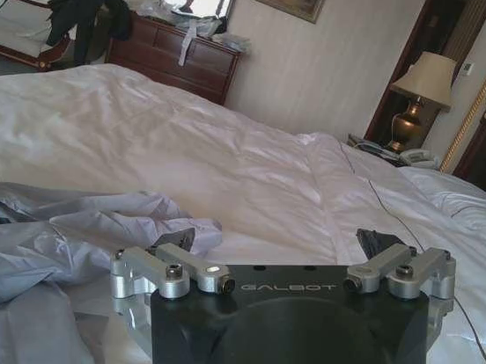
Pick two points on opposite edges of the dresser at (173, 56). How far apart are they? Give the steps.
Actual size ≈ 100.7 cm
Edge pixels: (128, 40), (232, 79)
Apparent size = sqrt((232 - 128)^2 + (79 - 40)^2) = 111 px
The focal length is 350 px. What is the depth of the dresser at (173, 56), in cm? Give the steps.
Depth = focal length * actual size / apparent size = 350 * 100.7 / 111 = 317.5 cm
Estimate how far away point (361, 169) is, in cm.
137.8
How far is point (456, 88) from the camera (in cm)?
245.1
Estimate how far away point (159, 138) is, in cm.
101.5
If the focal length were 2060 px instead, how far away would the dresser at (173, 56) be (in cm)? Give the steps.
Depth = focal length * actual size / apparent size = 2060 * 100.7 / 111 = 1868.8 cm
